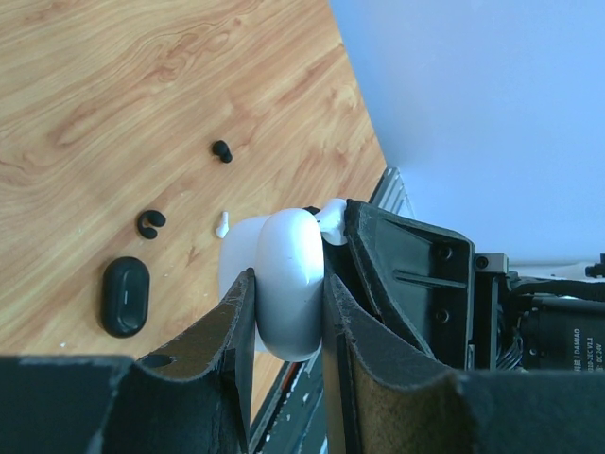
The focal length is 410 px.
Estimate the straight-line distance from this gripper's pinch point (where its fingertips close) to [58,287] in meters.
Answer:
0.242

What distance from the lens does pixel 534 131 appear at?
74.5 cm

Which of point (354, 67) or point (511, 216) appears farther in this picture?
point (511, 216)

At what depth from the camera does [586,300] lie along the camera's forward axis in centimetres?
23.3

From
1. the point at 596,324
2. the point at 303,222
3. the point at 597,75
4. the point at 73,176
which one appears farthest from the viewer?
the point at 597,75

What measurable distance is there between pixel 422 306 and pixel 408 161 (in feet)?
2.430

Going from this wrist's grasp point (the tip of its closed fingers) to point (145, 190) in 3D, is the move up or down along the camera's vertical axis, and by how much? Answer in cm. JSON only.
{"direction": "up", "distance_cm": 5.3}

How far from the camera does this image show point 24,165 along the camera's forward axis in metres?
0.293

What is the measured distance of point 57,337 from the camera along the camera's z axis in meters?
0.303

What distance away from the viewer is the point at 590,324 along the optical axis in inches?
8.81

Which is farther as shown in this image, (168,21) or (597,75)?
(597,75)

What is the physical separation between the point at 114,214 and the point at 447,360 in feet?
0.950

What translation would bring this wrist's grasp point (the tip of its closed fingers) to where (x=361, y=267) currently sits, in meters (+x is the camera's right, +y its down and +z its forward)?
(0.027, -0.004, 0.008)

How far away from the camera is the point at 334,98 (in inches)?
27.12

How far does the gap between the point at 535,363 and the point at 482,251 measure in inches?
30.94

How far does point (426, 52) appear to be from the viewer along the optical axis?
726 millimetres

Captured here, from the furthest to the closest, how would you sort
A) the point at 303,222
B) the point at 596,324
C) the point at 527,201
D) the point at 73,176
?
1. the point at 527,201
2. the point at 73,176
3. the point at 596,324
4. the point at 303,222

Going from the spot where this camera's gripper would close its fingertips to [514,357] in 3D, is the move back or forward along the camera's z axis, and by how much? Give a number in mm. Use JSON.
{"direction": "forward", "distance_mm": 84}

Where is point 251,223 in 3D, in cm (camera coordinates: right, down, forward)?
(-1.9, -0.1, 15.3)

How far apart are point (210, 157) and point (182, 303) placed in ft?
0.520

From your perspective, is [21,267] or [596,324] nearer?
[596,324]

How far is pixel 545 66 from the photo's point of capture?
672mm

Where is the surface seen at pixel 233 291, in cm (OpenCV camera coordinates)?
(-2.0, 1.9, 11.8)

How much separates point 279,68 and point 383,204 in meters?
0.374

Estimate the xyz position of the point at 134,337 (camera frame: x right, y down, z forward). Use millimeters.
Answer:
(-149, 97, 356)

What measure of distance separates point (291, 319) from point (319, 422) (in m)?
0.518

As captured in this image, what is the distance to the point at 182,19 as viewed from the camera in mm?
427
